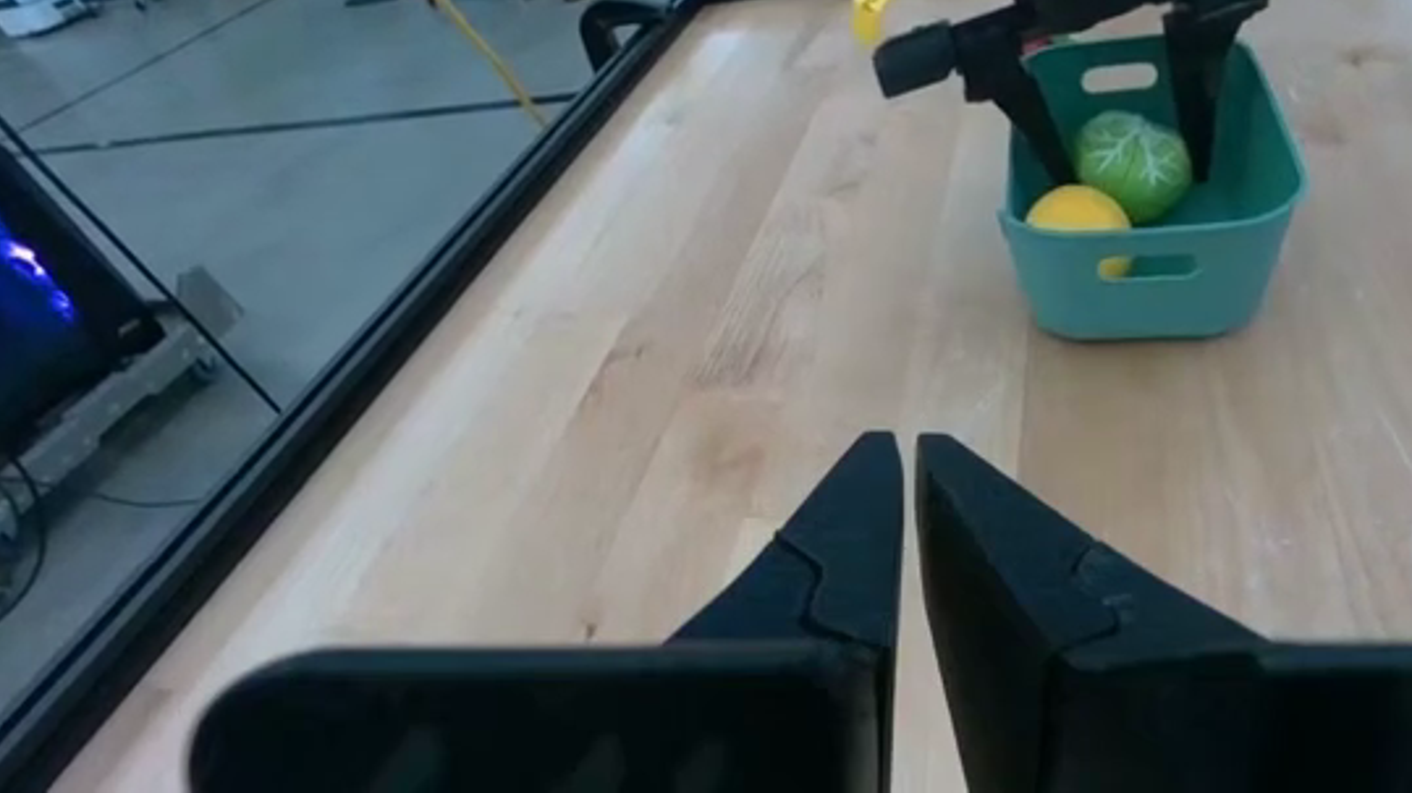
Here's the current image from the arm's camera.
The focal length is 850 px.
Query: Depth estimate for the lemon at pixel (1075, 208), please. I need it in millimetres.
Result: 340mm
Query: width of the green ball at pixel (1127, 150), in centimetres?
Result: 3.6cm
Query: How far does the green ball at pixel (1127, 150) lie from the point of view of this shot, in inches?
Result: 13.8in
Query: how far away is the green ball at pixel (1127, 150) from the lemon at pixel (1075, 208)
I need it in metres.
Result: 0.038m
